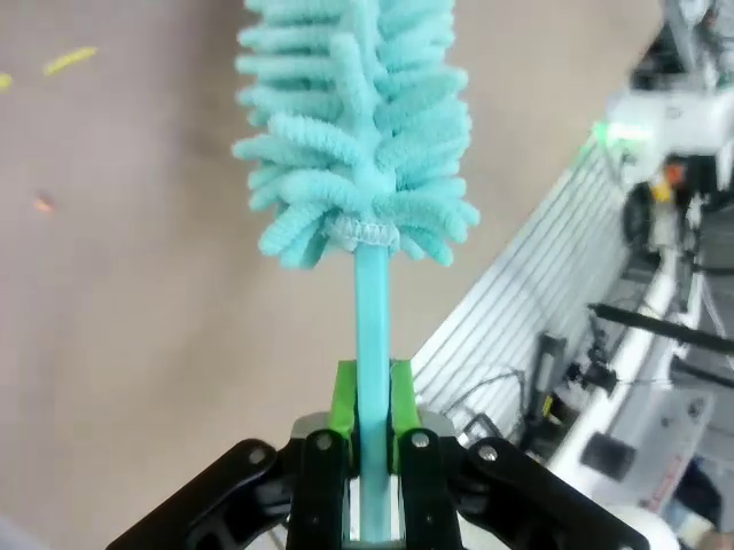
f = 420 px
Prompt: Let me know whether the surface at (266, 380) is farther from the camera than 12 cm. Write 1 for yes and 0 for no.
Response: 1

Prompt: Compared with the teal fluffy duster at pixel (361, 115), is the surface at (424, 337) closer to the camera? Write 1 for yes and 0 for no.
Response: 0

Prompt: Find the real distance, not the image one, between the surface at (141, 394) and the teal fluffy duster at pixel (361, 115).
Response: 21.3 cm

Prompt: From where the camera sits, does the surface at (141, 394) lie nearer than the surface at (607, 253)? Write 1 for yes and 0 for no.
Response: 1

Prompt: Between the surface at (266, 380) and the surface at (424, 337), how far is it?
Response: 13.8 cm

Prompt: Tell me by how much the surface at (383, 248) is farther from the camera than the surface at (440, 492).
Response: 3.3 cm

